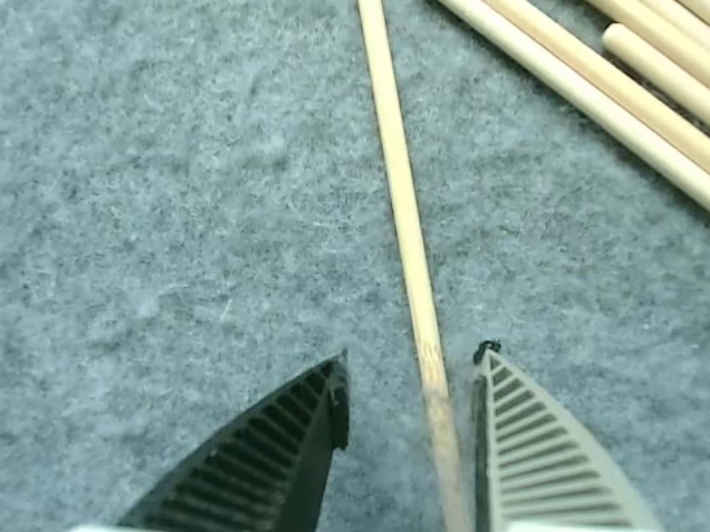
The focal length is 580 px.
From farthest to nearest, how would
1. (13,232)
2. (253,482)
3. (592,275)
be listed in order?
(13,232)
(592,275)
(253,482)

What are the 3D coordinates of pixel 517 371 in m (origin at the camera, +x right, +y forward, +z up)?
(0.032, 0.115, -0.021)

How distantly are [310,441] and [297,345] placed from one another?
3.9 centimetres

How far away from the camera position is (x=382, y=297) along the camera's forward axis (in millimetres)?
138

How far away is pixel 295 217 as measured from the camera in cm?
14.3

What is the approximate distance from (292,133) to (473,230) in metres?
0.050

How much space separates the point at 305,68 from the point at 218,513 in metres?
0.106

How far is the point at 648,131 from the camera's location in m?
0.127

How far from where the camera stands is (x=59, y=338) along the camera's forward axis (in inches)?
5.94

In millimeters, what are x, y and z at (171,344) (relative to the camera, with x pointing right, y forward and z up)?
(-45, 145, -19)

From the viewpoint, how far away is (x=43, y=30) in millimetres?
161

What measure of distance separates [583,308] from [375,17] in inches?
3.33

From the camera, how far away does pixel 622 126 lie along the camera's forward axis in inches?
5.05

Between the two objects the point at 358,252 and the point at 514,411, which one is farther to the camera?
the point at 358,252

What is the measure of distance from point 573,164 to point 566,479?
0.075 metres

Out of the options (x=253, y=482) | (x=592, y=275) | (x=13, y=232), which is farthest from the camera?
(x=13, y=232)

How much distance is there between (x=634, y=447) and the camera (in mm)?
125

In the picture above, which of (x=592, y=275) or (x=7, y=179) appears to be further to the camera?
(x=7, y=179)

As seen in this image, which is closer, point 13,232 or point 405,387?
point 405,387

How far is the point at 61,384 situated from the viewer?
0.149 metres

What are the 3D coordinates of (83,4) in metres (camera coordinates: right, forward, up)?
(-0.072, 0.160, 0.069)

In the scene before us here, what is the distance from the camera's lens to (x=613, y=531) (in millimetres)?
74
